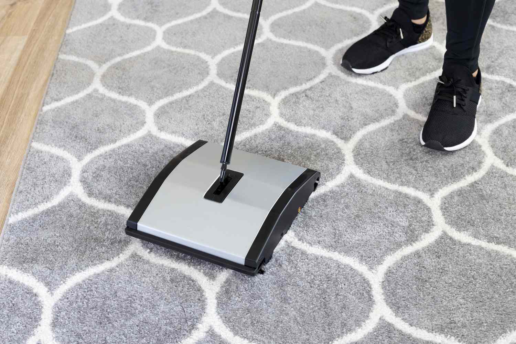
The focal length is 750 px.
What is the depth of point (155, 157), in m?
1.530
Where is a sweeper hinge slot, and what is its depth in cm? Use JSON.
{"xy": [223, 186], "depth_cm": 133.3}
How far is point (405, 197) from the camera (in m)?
1.449
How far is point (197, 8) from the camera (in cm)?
198.8
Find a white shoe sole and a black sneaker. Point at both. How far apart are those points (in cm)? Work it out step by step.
White shoe sole: pixel (393, 56), depth ≈ 176.8 cm
Black sneaker: pixel (388, 43), depth ≈ 175.0 cm
Offset across the image ≈ 3.1 cm
Depth offset = 176.8 - 175.0 = 1.8 cm
Distance = √(offset across the image² + depth offset²) = √(3.1² + 1.8²) = 3.6 cm
